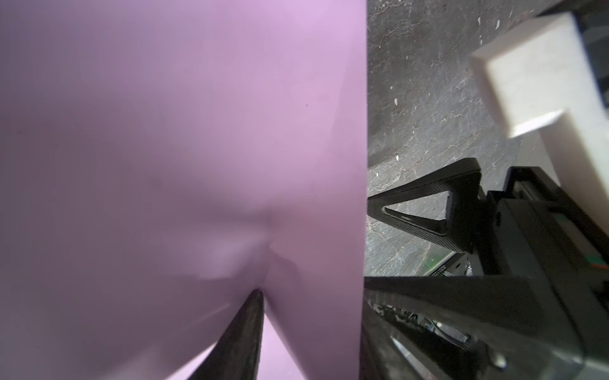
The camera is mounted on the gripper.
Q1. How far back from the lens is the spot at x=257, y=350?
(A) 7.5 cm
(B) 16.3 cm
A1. A

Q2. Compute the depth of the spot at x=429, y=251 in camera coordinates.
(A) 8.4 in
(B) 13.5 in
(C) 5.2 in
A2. B

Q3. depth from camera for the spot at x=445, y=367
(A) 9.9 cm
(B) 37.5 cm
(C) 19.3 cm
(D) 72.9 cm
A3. A

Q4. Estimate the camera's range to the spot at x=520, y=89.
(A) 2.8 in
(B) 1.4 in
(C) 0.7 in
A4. A

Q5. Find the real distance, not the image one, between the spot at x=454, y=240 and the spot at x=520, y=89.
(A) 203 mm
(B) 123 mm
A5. B

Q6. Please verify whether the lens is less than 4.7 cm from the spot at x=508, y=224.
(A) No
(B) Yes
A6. A

